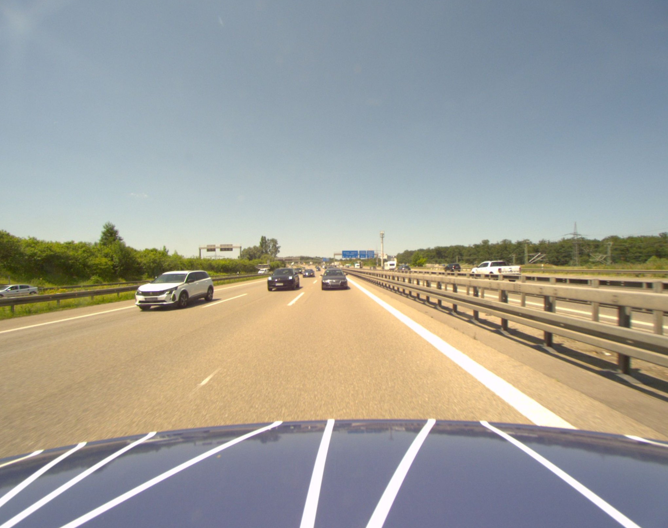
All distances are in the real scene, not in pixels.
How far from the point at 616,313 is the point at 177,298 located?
1326cm

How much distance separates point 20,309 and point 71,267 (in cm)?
3877

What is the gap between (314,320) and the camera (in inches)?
373

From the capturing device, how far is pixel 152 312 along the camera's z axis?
41.1 ft

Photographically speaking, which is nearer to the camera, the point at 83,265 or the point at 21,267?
the point at 21,267

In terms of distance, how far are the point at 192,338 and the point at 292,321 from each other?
116 inches

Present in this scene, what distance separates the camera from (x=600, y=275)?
3004 cm

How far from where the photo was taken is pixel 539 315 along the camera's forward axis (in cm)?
953

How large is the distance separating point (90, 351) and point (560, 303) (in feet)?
30.0

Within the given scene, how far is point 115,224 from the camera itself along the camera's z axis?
5367cm

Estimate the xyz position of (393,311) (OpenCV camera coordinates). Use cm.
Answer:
(213, 171, 1063)

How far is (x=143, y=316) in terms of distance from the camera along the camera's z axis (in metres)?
11.4

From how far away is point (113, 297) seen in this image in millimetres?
17665

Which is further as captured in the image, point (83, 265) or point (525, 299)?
point (83, 265)

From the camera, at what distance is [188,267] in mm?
63752

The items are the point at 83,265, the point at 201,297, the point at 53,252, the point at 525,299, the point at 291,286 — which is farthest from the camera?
the point at 83,265

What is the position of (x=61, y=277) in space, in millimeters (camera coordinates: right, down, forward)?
(-37121, 1815, 40170)

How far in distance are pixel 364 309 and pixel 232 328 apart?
4.97 meters

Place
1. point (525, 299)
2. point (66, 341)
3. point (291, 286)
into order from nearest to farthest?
point (525, 299) → point (66, 341) → point (291, 286)

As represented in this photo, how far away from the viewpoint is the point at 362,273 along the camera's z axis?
1303 inches

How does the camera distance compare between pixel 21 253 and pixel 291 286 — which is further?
pixel 21 253

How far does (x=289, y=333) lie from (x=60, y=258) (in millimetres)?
48946

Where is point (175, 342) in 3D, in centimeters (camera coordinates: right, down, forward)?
(-384, 188, 711)
